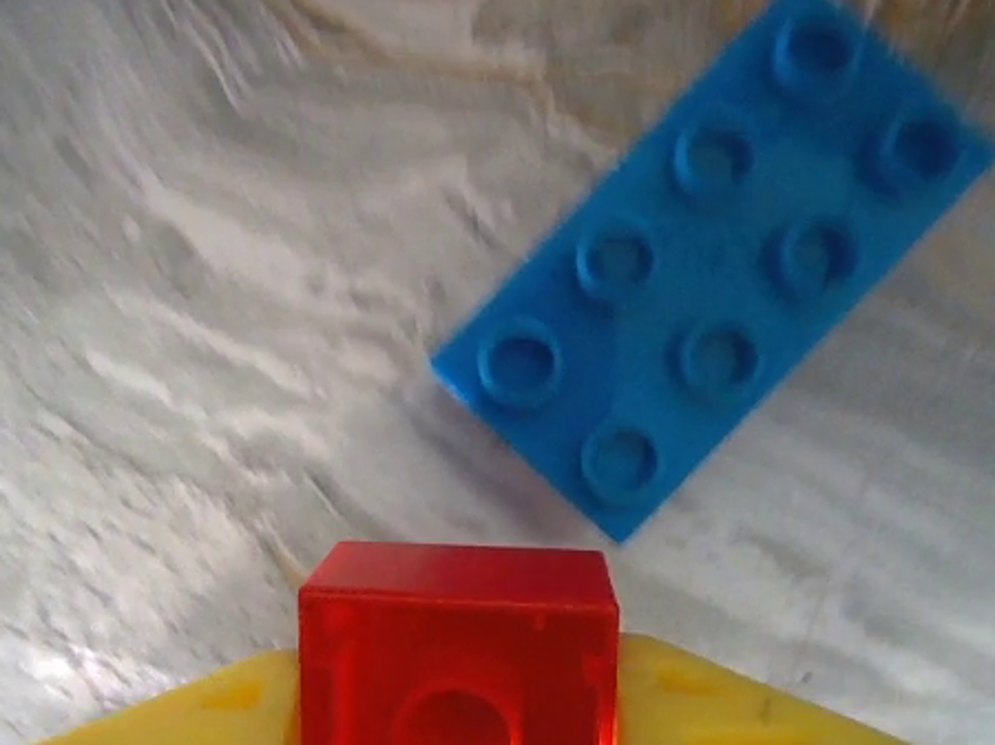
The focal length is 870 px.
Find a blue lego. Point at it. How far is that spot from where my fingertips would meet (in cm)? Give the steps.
Where the fingertips would meet: pixel (452, 692), depth ≈ 9.3 cm
Blue lego: pixel (790, 177), depth ≈ 9.8 cm
Forward = object depth - fingertip depth = 9.8 - 9.3 = 0.5 cm
Right of the fingertips ≈ 3.9 cm
Down from the fingertips ≈ -5.7 cm
Distance = sqrt(forward^2 + right^2 + down^2) = sqrt(0.5^2 + 3.9^2 + (-5.7)^2) = 6.9 cm
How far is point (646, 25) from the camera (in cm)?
11.9
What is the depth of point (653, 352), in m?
0.100
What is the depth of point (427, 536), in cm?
12.2
